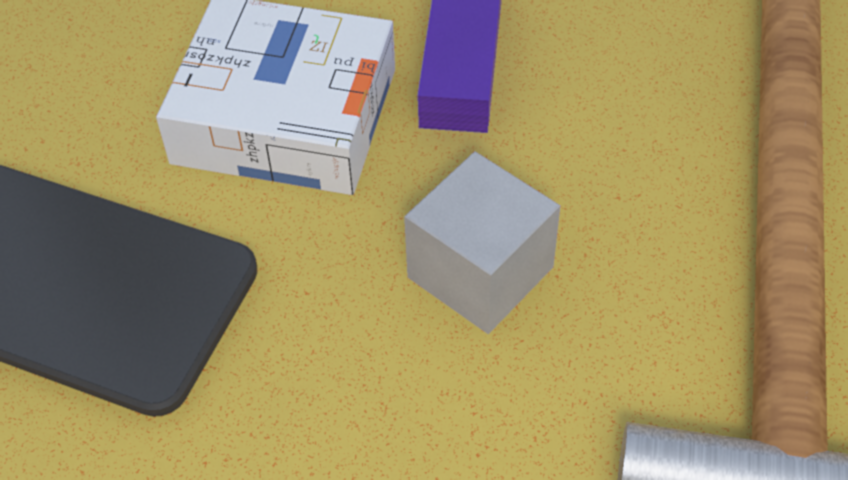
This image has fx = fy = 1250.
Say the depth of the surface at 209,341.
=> 46 centimetres
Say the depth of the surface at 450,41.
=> 53 centimetres
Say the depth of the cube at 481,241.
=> 44 centimetres
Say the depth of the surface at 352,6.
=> 57 centimetres
